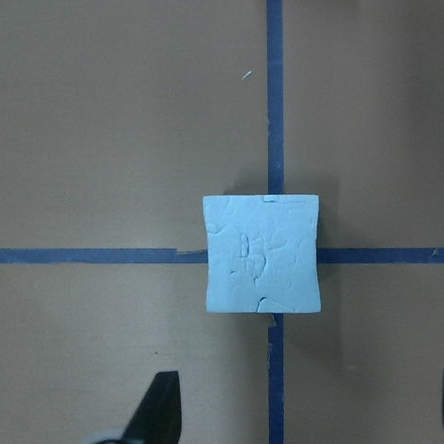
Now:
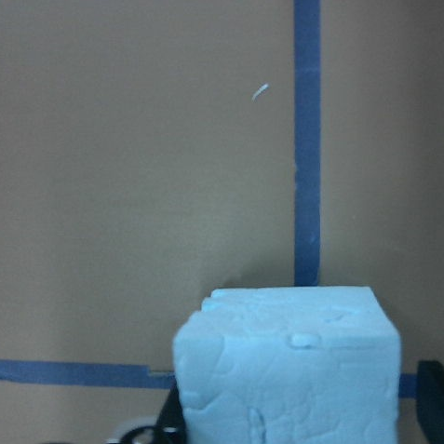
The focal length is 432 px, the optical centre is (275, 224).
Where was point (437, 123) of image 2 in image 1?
[352, 94]
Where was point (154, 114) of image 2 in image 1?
[181, 89]
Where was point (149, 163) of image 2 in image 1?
[178, 119]
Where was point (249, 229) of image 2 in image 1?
[241, 160]
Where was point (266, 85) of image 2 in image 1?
[250, 71]
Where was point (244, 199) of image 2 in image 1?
[237, 142]
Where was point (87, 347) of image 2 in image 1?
[137, 238]
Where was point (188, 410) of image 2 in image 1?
[209, 233]
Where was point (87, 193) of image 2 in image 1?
[138, 138]
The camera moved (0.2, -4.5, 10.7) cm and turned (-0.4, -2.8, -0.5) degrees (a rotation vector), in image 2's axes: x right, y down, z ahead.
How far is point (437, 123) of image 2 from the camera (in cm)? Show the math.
Same point in image 1: (352, 94)
Lens distortion: small
With the camera's turn undone = (352, 94) rotated by (0.4, 2.8, 0.5) degrees = (375, 90)
Shift in x = 375 − 437 = -62 px
Pixels from centre = 375 − 275 = 100 px
Depth = (focal length × move right − pixels from centre × move ahead) ÷ shift = (432 × 0.2 − 100 × 10.7) ÷ (-62) = (86.4 − 1070) ÷ (-62) = -983.6 ÷ (-62) = 15.9 cm
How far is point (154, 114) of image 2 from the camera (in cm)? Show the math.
Same point in image 1: (181, 89)
Lens distortion: small
With the camera's turn undone = (181, 89) rotated by (0.4, 2.8, 0.5) degrees = (204, 86)
Shift in x = 204 − 154 = 50 px
Pixels from centre = 204 − 275 = -71 px
Depth = (focal length × move right − pixels from centre × move ahead) ÷ shift = (432 × 0.2 − (-71) × 10.7) ÷ 50 = (86.4 − (-759.7)) ÷ 50 = 846.1 ÷ 50 = 16.9 cm
